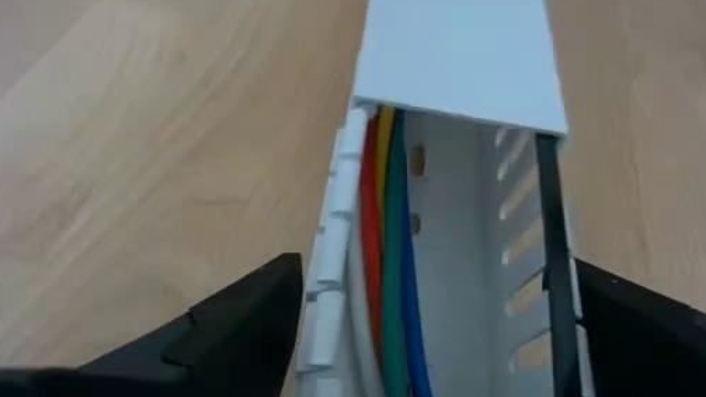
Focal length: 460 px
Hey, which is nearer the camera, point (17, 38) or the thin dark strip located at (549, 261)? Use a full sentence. Comparing point (17, 38) and the thin dark strip located at (549, 261), the smaller distance from the camera belongs to the thin dark strip located at (549, 261).
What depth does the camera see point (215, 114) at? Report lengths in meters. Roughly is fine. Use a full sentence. From where the picture was taken, point (215, 114) is about 0.15 meters away.
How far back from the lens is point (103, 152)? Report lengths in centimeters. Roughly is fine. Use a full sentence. The camera sees point (103, 152) at a depth of 14 centimeters.
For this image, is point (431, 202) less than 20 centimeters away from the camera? yes
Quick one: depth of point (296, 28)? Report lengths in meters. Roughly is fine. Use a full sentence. From where the picture was taken, point (296, 28) is about 0.18 meters away.
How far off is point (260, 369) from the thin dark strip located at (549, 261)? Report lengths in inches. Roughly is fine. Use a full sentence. The Euclidean distance from the thin dark strip located at (549, 261) to point (260, 369) measures 2 inches.
